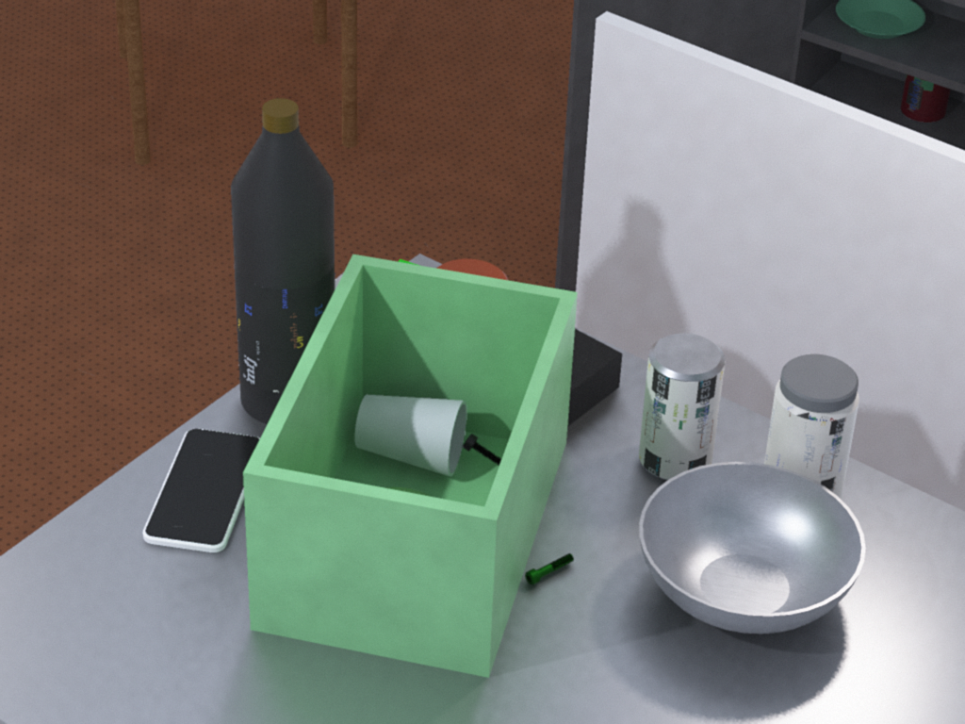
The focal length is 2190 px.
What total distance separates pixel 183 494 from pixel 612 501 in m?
0.374

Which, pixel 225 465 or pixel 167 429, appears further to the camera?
pixel 167 429

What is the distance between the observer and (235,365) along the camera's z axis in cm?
352.0

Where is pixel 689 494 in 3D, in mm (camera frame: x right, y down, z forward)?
(177, 113, 1871)

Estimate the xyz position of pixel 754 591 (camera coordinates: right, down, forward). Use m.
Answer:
(0.228, 0.192, 1.833)

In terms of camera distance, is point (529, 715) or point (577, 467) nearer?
point (529, 715)

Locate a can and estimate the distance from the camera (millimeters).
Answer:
(680,404), 1885 millimeters

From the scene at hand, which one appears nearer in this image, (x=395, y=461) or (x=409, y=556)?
(x=409, y=556)

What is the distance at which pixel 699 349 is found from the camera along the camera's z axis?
189.8cm

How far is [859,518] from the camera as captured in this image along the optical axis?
6.281ft

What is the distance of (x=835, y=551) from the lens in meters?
1.838

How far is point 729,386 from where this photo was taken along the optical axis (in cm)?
247.7

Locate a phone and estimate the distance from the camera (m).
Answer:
[202, 491], 1.902 m

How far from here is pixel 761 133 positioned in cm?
227.0

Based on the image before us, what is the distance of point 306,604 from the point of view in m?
1.750

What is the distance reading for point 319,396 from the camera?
182.7 cm

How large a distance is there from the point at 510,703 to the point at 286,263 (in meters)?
0.427

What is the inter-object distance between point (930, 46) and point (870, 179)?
137.6 cm

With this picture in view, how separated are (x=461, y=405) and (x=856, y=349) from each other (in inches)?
23.44
